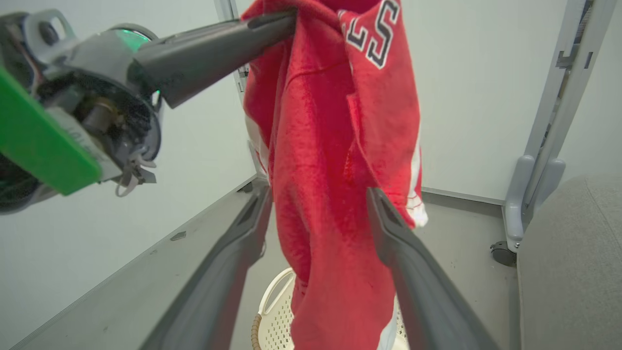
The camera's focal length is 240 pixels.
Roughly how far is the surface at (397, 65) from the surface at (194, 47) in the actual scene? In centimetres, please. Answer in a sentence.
The distance is about 9.3 cm.

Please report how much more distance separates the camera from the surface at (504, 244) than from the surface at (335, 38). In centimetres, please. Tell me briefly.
50.0 cm behind.

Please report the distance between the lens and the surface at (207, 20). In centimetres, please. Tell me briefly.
Somewhere near 75.5 cm.

